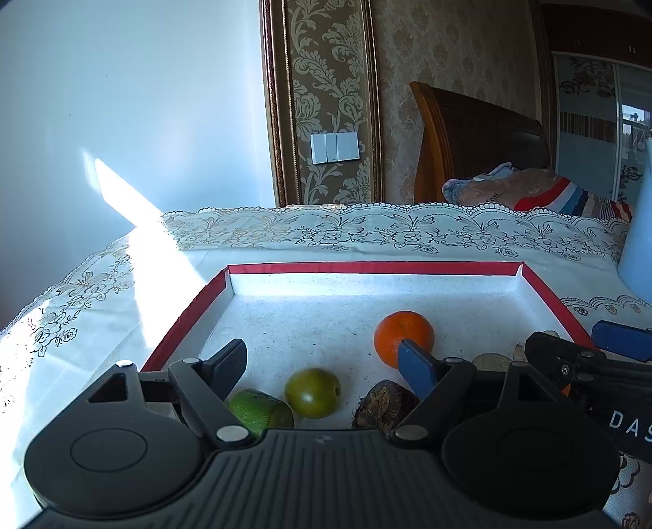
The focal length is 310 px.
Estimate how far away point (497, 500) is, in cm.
3.6
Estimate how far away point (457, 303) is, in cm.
27.1
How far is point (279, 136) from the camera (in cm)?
75.9
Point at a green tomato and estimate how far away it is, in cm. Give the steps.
Pixel: (313, 390)
Opposite edges: (285, 385), (338, 399)
Apparent span = √((338 - 285)² + (399 - 385)²) = 55 px
Actual span ≈ 3.2 cm
Distance = focal length · actual span / apparent span = 310 · 3.2 / 55 = 18.0 cm
